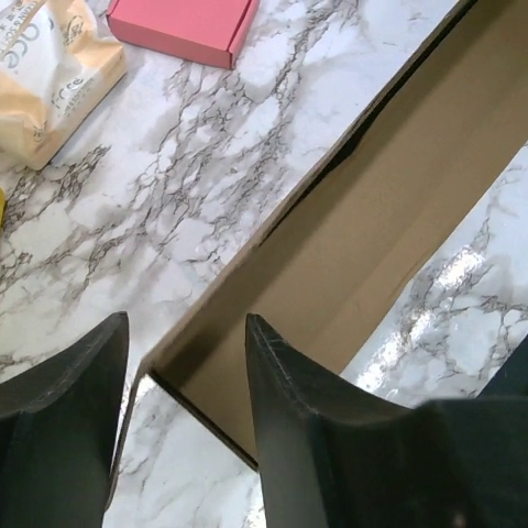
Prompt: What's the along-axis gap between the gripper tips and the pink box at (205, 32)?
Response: 0.341 m

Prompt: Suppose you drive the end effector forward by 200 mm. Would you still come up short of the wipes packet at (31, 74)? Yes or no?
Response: yes

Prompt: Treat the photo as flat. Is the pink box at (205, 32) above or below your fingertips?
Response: above

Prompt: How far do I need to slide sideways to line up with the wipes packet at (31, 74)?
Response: left: 0.133 m

